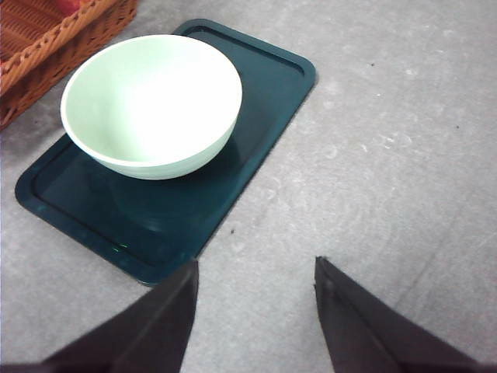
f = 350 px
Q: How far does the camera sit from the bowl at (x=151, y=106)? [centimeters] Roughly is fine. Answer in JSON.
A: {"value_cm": 32}
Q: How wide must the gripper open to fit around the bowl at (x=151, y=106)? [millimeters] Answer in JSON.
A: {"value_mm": 128}
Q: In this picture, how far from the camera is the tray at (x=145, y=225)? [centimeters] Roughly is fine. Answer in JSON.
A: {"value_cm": 28}
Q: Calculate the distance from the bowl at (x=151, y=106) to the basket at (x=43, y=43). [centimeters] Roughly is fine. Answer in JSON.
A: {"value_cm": 10}
